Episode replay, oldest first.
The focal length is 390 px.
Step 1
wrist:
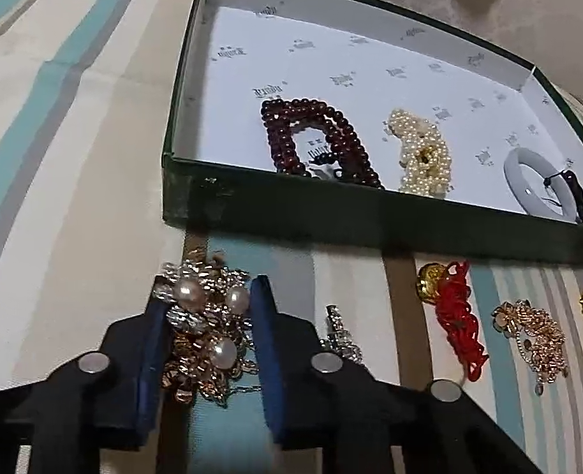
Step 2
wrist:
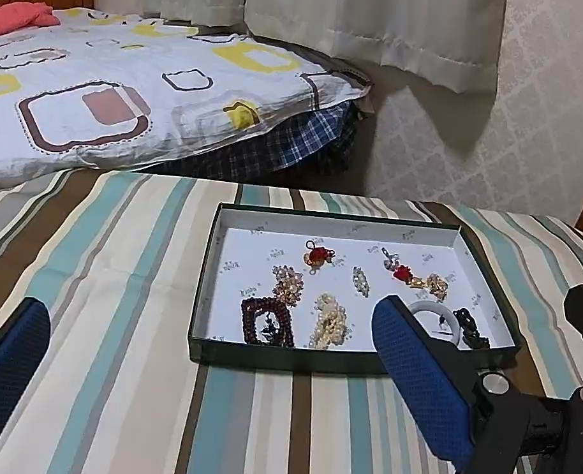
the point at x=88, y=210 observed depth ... 0.478 metres
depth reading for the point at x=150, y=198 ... 0.521 metres
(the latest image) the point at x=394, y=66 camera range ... 0.991 metres
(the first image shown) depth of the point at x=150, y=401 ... 0.071 metres
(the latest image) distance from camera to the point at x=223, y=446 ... 0.271 metres
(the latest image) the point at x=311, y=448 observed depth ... 0.282 metres
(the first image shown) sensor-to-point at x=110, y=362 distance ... 0.075 metres
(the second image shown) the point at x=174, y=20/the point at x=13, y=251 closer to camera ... the point at x=13, y=251
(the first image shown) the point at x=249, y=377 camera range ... 0.122 metres
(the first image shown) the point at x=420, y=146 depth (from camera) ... 0.193 metres
